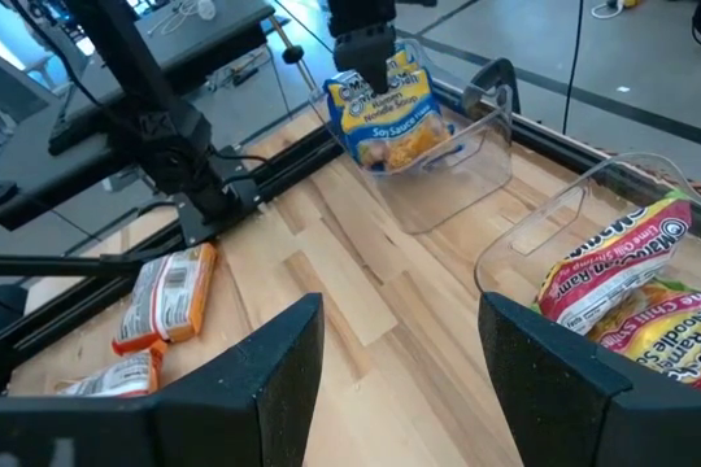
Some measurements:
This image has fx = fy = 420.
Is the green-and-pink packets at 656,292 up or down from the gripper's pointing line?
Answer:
down
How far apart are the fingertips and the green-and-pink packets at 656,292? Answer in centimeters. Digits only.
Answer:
27.4
